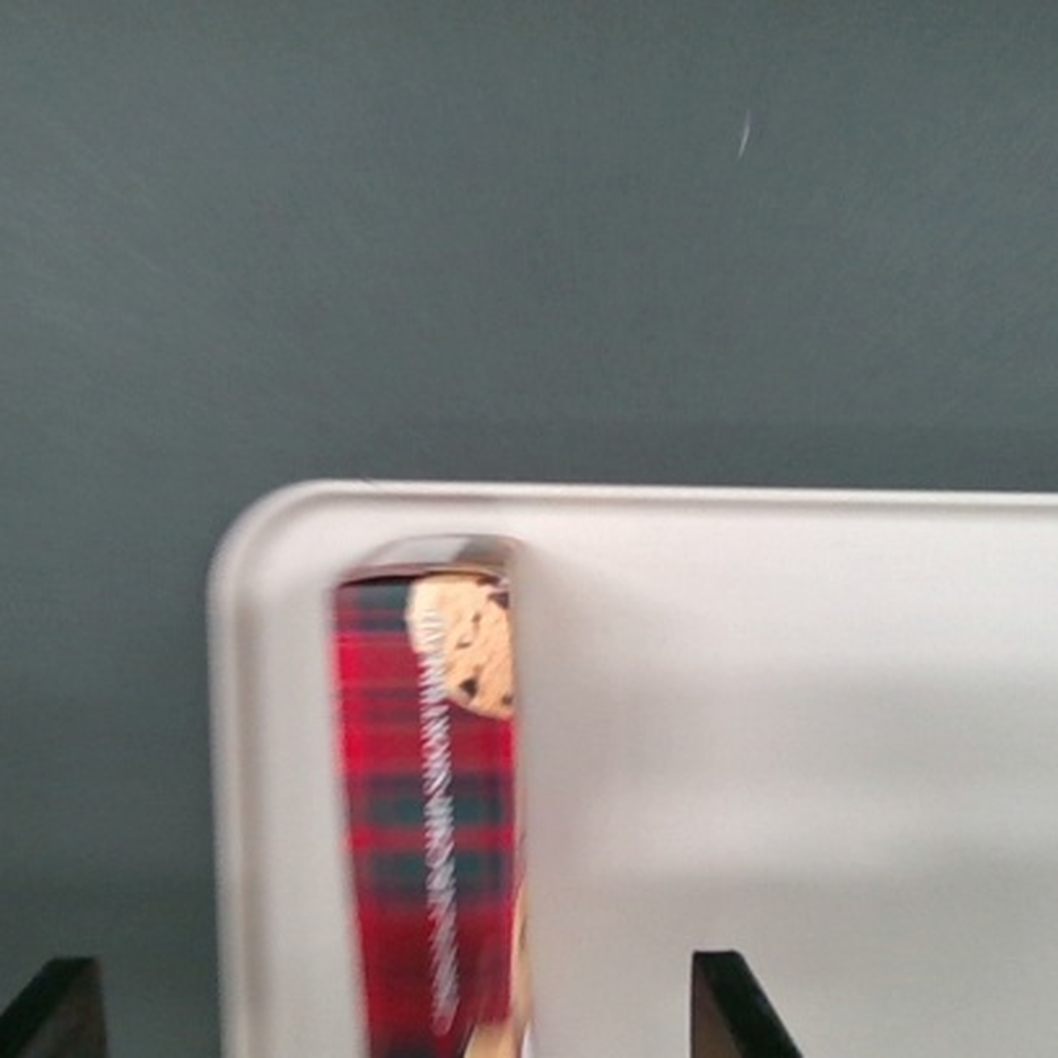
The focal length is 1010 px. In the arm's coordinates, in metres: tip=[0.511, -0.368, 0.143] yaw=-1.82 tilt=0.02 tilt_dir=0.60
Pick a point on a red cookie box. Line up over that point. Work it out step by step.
Red cookie box: at (429, 885)
Going straight down, the gripper lands at: (405, 866)
Offset right in the image ~ 0.005 m
Offset up in the image ~ -0.004 m
Image right, in the arm's axes = (cos(yaw), sin(yaw)) = (cos(-1.82), sin(-1.82)) = (-0.247, -0.969)
Image up, in the arm's axes = (-sin(yaw), cos(yaw)) = (0.969, -0.247)
Move = offset right * image right + offset up * image up = 0.005 * (-0.247, -0.969) + (-0.004) * (0.969, -0.247) = (-0.005, -0.004) m
Target = tip + move = (0.511, -0.368) + (-0.005, -0.004) = (0.506, -0.372) m
Length of the move = sqrt((-0.005)**2 + (-0.004)**2) = 0.006 m
Lined up before moving (within 0.02 m)? 0.006 < 0.02, so yes
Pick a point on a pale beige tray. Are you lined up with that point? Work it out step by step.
Pale beige tray: at (872, 776)
Going straight down, the gripper lands at: (405, 866)
Offset right in the image ~ 0.128 m
Offset up in the image ~ -0.009 m (as if seen from straight overhead; perspective puts the point's pixel above the landing spot)
Image right, in the arm's axes = (cos(yaw), sin(yaw)) = (cos(-1.82), sin(-1.82)) = (-0.247, -0.969)
Image up, in the arm's axes = (-sin(yaw), cos(yaw)) = (0.969, -0.247)
Move = offset right * image right + offset up * image up = 0.128 * (-0.247, -0.969) + (-0.009) * (0.969, -0.247) = (-0.040, -0.122) m
Target = tip + move = (0.511, -0.368) + (-0.040, -0.122) = (0.471, -0.490) m
Length of the move = sqrt((-0.040)**2 + (-0.122)**2) = 0.128 m
Lined up (within 0.02 m)? 0.128 >= 0.02, so no
